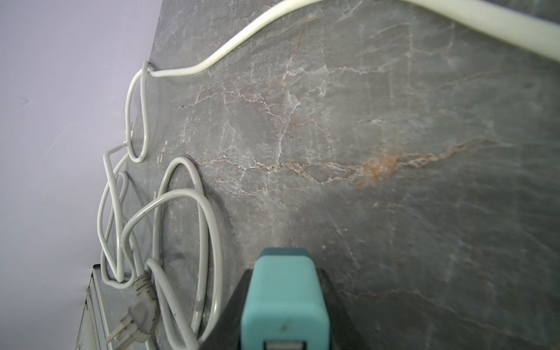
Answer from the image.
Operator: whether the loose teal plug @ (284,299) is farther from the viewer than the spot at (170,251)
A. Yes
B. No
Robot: B
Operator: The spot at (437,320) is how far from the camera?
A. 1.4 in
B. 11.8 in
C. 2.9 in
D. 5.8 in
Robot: C
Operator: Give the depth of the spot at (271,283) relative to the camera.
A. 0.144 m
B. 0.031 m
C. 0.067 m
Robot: C
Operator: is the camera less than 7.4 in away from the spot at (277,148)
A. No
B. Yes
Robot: B
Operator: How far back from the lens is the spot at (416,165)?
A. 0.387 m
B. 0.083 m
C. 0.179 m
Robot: B
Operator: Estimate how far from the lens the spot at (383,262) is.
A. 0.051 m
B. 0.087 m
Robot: B
